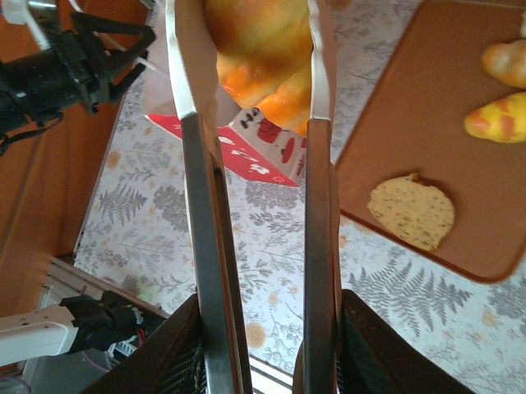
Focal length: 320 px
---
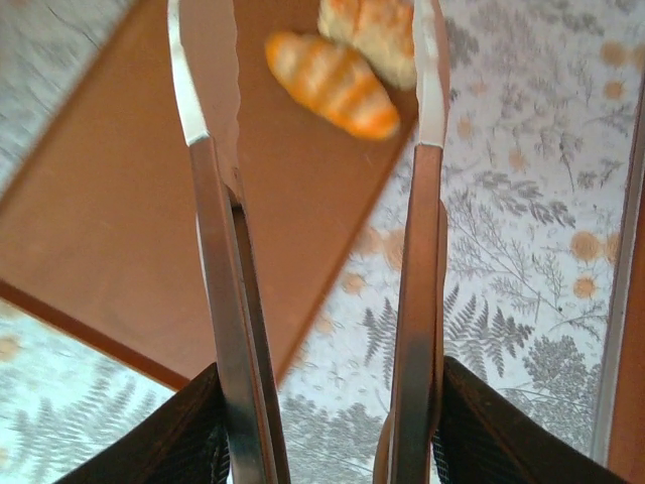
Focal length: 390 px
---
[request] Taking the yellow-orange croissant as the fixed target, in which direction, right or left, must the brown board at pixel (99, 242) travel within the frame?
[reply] right
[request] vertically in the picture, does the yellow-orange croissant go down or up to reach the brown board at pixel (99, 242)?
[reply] down
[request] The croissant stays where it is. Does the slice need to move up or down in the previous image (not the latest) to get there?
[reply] up
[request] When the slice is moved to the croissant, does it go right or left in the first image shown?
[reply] left
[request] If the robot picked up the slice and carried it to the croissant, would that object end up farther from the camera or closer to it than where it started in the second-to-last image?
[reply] closer
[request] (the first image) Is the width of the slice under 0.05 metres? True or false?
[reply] False.
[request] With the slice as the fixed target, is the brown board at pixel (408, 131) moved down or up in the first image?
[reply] down
